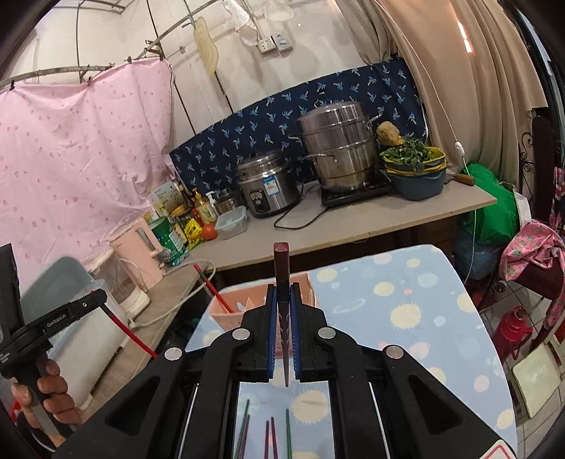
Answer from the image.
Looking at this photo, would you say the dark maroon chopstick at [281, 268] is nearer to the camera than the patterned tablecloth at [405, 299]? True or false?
True
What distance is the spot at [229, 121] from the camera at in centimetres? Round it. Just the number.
102
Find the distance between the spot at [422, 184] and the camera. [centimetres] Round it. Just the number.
58
